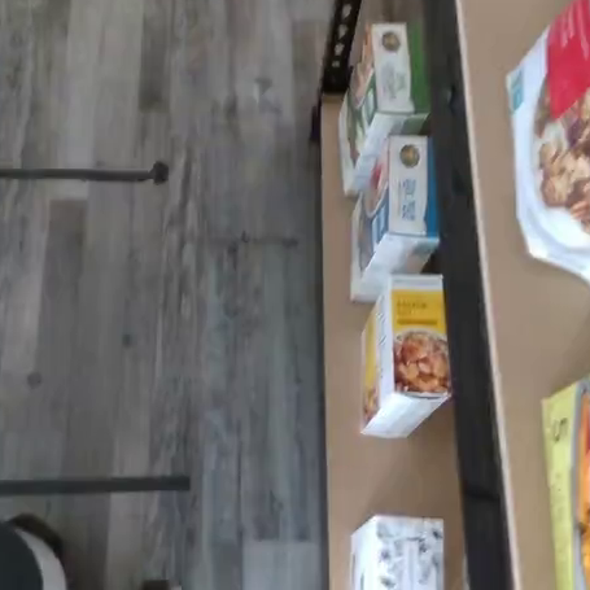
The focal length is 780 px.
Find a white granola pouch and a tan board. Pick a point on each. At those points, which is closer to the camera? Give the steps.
White granola pouch: pixel (573, 90), depth ≈ 30.9 cm
Tan board: pixel (376, 476), depth ≈ 95.6 cm
Depths: 30.9 < 95.6
Closer to the camera: white granola pouch
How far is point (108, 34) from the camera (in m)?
1.306
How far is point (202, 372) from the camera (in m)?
1.077
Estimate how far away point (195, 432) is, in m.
1.046
